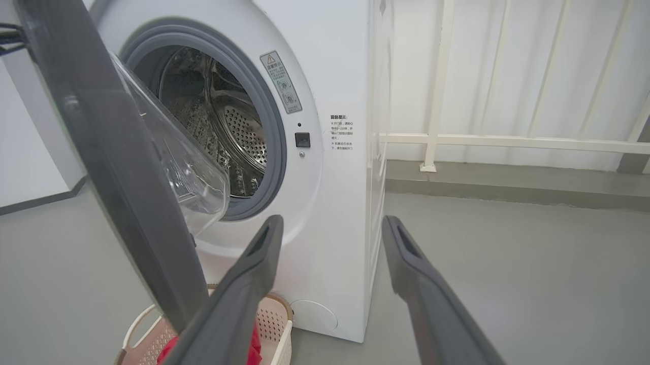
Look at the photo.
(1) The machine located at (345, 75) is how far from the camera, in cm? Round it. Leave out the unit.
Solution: 31
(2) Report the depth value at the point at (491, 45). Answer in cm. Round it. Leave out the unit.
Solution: 105
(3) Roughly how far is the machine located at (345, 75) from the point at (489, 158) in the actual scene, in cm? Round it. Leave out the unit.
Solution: 131
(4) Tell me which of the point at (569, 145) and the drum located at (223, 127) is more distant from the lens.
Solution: point at (569, 145)
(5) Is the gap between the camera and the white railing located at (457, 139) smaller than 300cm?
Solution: Yes
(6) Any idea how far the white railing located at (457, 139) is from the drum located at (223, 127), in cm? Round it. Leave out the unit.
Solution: 105
